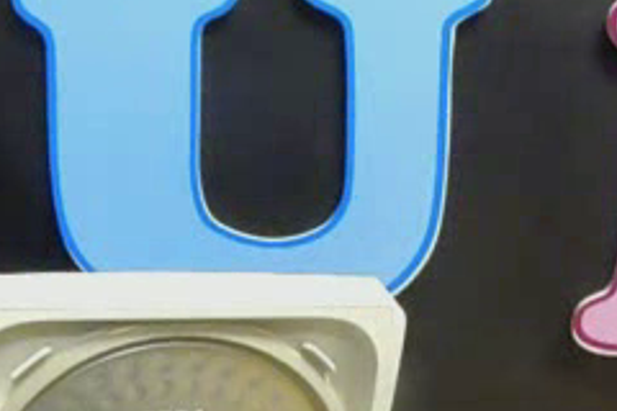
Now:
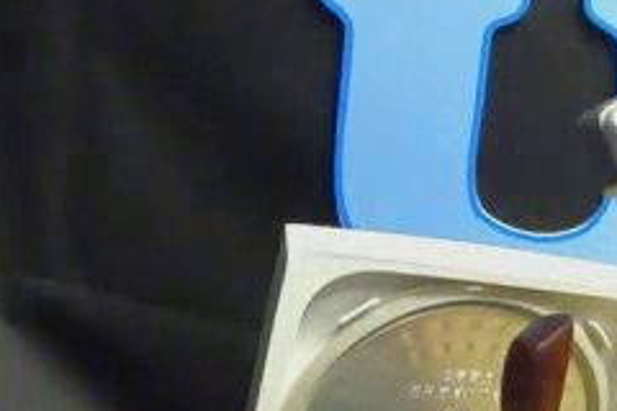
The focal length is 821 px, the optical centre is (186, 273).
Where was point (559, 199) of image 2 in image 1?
[294, 198]
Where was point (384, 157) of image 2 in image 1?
[102, 173]
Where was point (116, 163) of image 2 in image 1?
out of view
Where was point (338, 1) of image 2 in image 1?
[36, 13]
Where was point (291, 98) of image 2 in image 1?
[3, 121]
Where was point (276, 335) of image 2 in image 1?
out of view
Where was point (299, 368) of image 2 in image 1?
out of view
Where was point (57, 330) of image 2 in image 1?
out of view
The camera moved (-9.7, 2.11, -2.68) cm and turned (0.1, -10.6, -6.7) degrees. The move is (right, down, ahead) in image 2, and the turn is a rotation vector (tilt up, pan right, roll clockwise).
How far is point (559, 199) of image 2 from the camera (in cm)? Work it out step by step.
Match in image 1: (294, 198)
Lens distortion: too large to triangulate
Depth by eye ~ 58.4 cm
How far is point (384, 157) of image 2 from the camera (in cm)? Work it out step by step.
Match in image 1: (102, 173)
Lens distortion: too large to triangulate
Depth by eye ~ 63.0 cm
